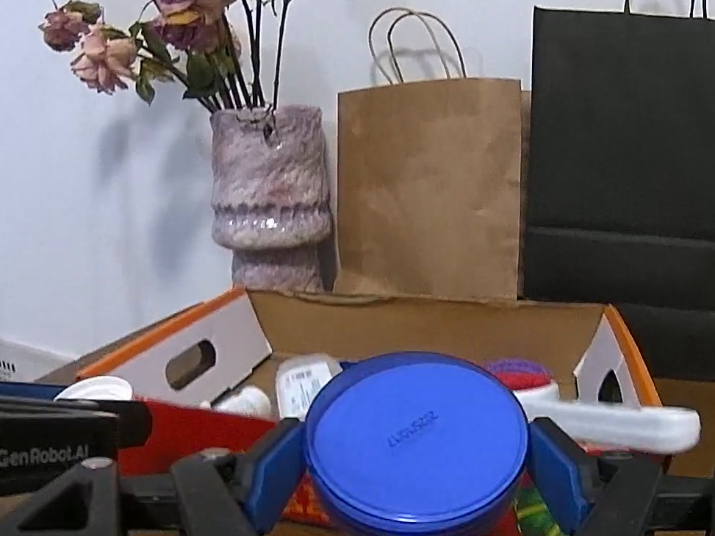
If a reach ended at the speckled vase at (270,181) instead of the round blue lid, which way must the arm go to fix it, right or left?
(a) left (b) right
b
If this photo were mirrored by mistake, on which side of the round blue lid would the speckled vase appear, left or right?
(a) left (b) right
b
